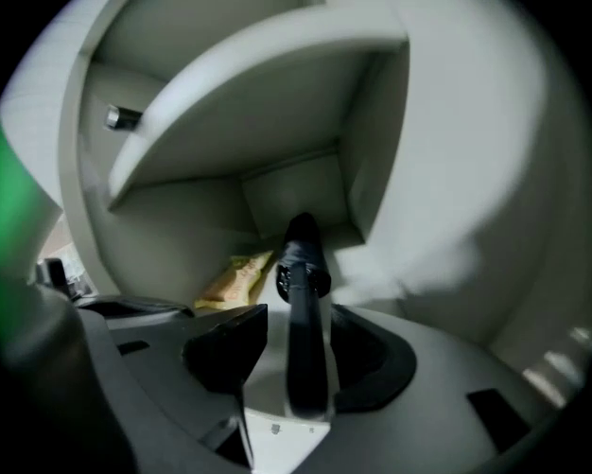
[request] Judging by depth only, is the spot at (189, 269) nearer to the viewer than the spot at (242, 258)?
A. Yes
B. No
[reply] A
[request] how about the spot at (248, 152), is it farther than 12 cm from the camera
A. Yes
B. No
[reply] A
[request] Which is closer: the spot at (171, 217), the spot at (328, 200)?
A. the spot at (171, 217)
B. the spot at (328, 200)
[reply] A
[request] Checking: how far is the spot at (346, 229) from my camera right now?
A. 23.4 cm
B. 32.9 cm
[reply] B
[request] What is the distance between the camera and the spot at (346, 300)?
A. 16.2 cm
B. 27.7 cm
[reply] A
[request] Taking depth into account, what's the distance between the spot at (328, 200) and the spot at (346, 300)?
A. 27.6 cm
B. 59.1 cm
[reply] A
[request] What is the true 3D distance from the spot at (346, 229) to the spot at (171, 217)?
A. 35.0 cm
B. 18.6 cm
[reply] A
